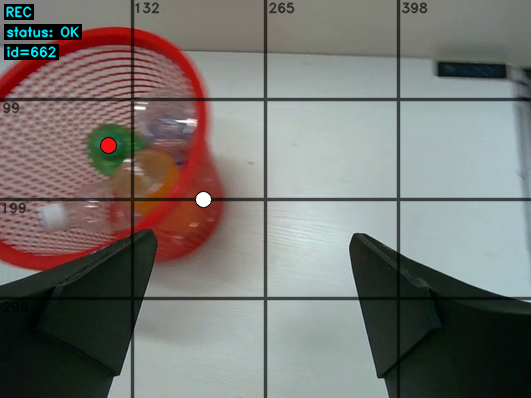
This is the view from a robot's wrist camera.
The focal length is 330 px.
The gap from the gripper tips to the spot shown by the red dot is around twelve inches.
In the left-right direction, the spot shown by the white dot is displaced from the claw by three inches to the left.
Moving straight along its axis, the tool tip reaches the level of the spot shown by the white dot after seven inches.
